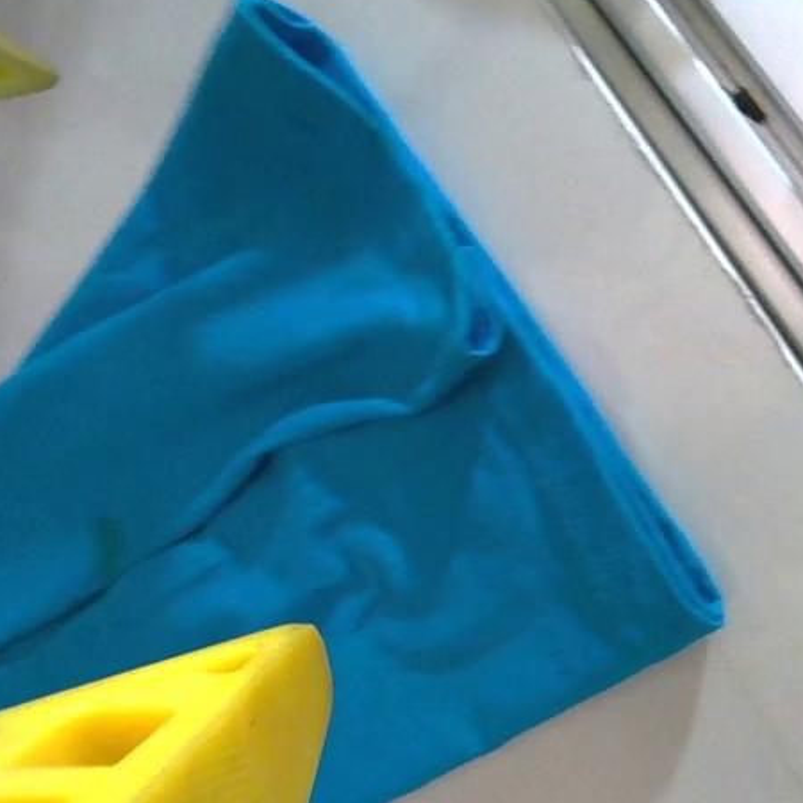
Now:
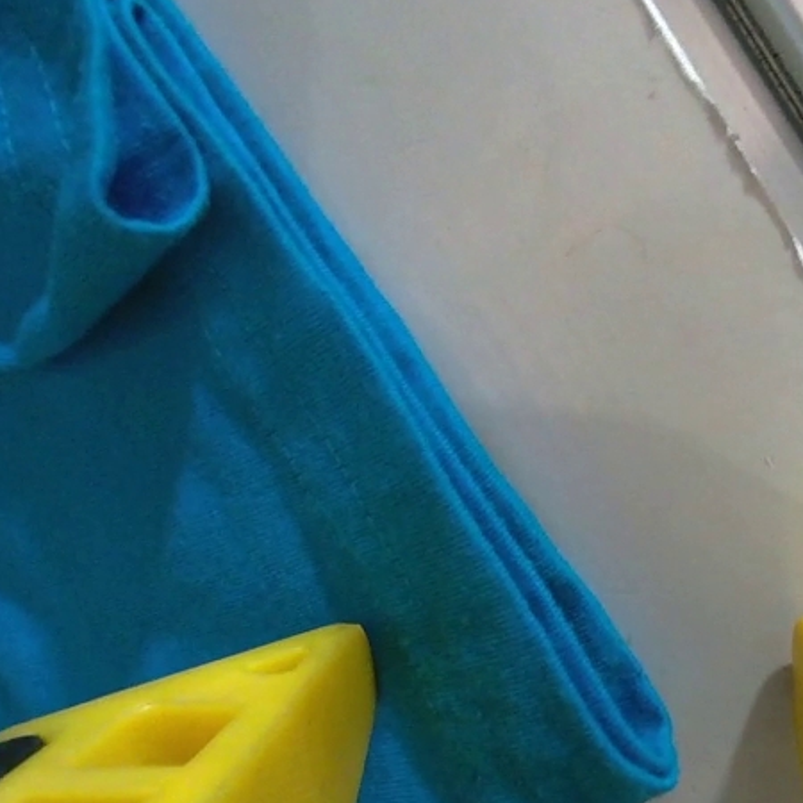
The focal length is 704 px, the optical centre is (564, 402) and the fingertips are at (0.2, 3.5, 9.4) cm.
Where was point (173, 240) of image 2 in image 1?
[487, 357]
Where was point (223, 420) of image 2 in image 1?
[498, 440]
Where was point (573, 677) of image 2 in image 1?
[665, 563]
